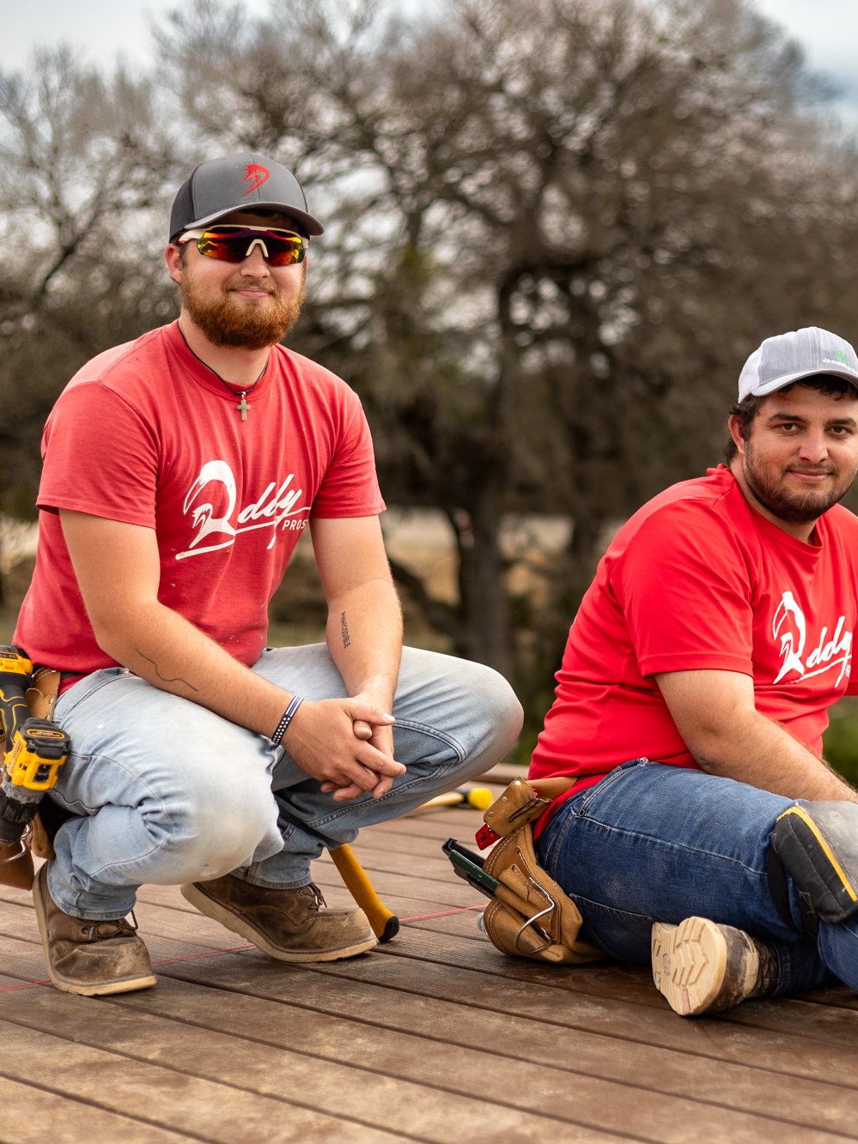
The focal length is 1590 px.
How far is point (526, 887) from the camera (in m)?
2.520
